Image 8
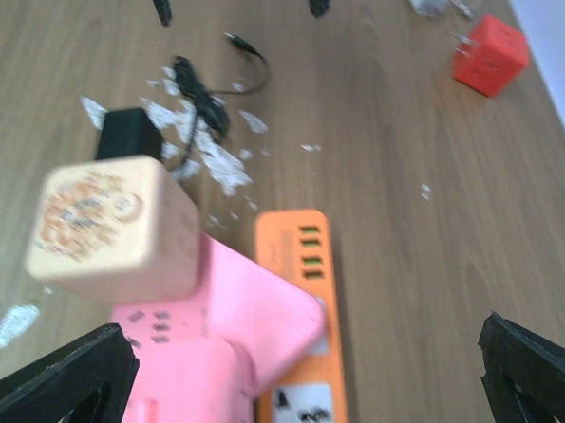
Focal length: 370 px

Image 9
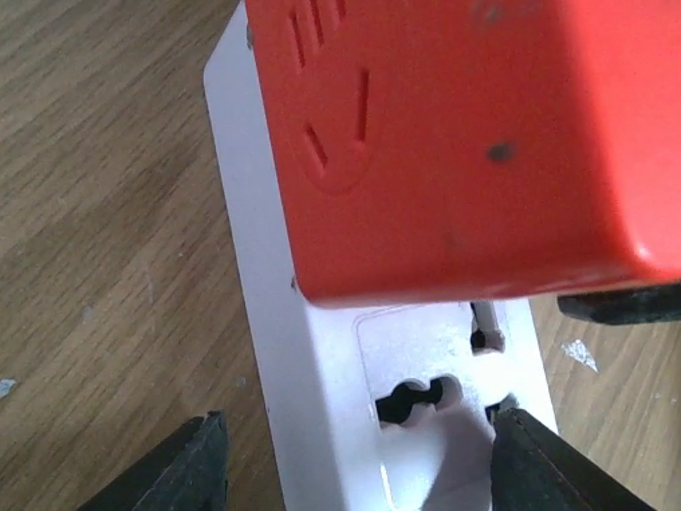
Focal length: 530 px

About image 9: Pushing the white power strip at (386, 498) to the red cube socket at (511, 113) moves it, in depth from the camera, closer
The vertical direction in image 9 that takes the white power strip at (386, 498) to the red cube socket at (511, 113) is up.
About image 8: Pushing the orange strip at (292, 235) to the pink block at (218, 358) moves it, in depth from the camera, closer
